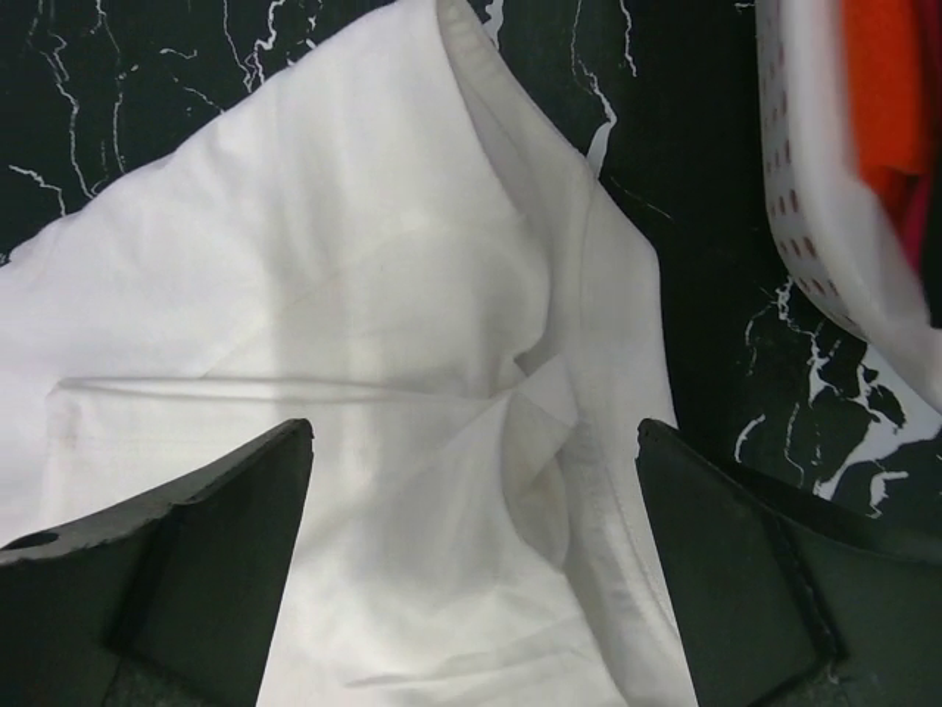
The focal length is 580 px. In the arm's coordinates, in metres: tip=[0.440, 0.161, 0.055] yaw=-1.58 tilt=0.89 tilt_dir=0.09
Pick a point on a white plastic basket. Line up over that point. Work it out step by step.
White plastic basket: at (832, 231)
Spot straight below the gripper: (480, 426)
Offset right in the picture ~ 0.067 m
Offset up in the picture ~ 0.039 m
Picture right, in the arm's axes = (cos(yaw), sin(yaw)) = (cos(-1.58), sin(-1.58)) = (-0.009, -1.000)
Picture up, in the arm's axes = (-sin(yaw), cos(yaw)) = (1.000, -0.009)
Move = offset right * picture right + offset up * picture up = 0.067 * (-0.009, -1.000) + 0.039 * (1.000, -0.009) = (0.038, -0.067) m
New position = tip + move = (0.440, 0.161) + (0.038, -0.067) = (0.478, 0.094) m
Distance to move = sqrt(0.038**2 + (-0.067)**2) = 0.077 m
Lined up to begin with (within 0.02 m)? 0.077 >= 0.02, so no
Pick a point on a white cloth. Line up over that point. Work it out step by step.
White cloth: at (377, 254)
Spot straight below the gripper: (480, 426)
Offset right in the picture ~ -0.033 m
Offset up in the picture ~ 0.054 m
Picture right, in the arm's axes = (cos(yaw), sin(yaw)) = (cos(-1.58), sin(-1.58)) = (-0.009, -1.000)
Picture up, in the arm's axes = (-sin(yaw), cos(yaw)) = (1.000, -0.009)
Move = offset right * picture right + offset up * picture up = -0.033 * (-0.009, -1.000) + 0.054 * (1.000, -0.009) = (0.054, 0.033) m
New position = tip + move = (0.440, 0.161) + (0.054, 0.033) = (0.494, 0.194) m
Distance to move = sqrt(0.054**2 + 0.033**2) = 0.063 m
Lined up to begin with (within 0.02 m)? 0.063 >= 0.02, so no
